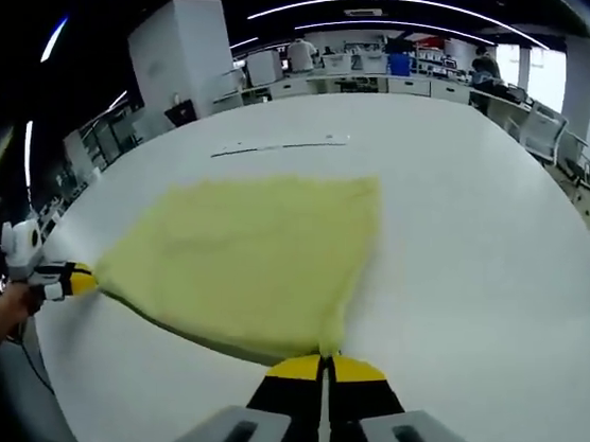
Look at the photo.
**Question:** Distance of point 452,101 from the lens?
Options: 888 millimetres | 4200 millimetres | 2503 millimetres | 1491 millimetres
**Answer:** 1491 millimetres

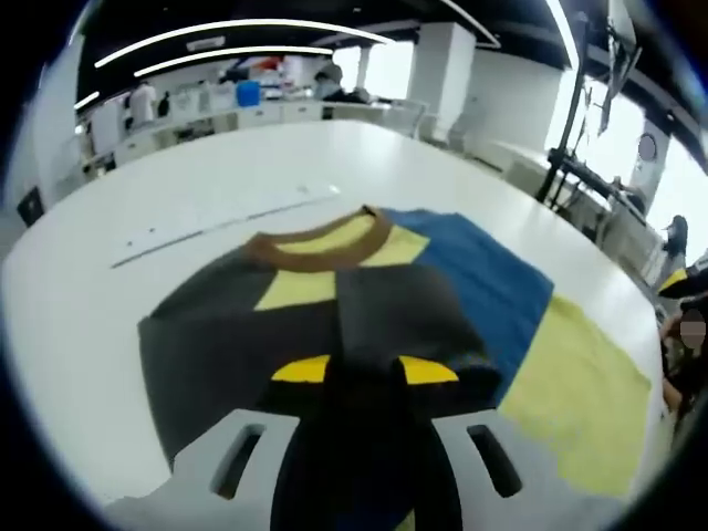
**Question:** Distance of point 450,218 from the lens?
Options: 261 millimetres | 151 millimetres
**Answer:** 261 millimetres

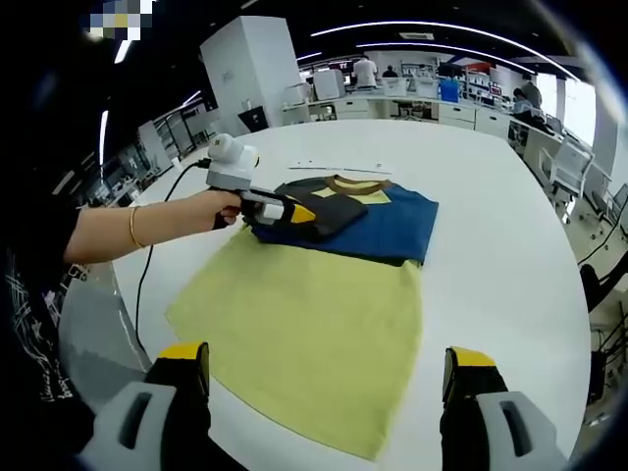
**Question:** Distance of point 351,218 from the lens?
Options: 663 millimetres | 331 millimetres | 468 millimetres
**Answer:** 331 millimetres

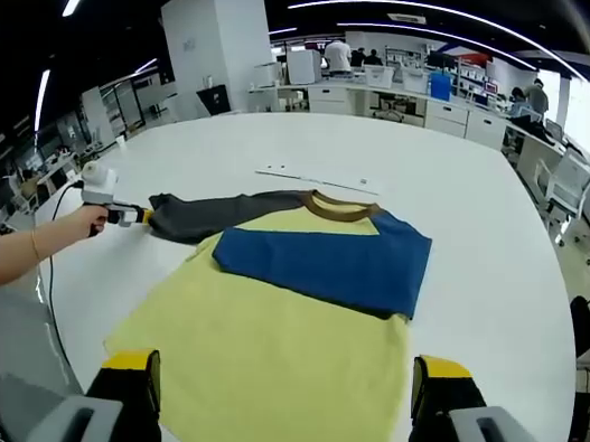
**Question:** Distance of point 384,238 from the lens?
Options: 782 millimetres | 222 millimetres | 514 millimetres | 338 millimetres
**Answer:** 338 millimetres

